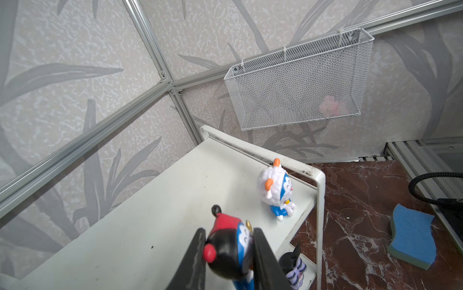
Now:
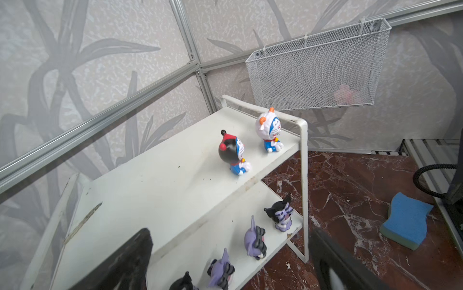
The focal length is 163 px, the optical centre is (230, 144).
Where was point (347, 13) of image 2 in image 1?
[324, 24]
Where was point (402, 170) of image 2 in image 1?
[393, 177]
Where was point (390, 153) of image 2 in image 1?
[377, 158]
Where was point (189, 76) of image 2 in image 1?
[162, 97]
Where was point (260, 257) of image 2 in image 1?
out of view
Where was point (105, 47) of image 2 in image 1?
[46, 75]
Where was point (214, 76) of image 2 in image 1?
[190, 94]
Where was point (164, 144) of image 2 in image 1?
[131, 201]
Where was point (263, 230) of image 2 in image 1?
out of view
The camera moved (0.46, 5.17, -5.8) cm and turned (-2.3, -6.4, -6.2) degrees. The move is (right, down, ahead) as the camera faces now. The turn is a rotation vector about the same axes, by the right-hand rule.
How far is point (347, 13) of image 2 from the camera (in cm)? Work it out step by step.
Same point in image 1: (324, 24)
Lens distortion: small, but non-square pixels can throw off triangulation
Depth: about 44.2 cm
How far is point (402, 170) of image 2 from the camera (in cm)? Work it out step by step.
Same point in image 1: (393, 177)
Lens distortion: small
Without the rotation = (393, 177) rotated by (2.3, 6.4, 6.2) degrees = (427, 195)
Disparity in x = 427 - 402 = 25 px
Pixels from centre = 427 - 230 = 197 px
Depth = (focal length * move right - pixels from centre * move ahead) / disparity = (163 * 0.46 - 197 * (-5.8)) / 25 = (74.98 - (-1142.6)) / 25 = 1217.58 / 25 = 48.7 cm
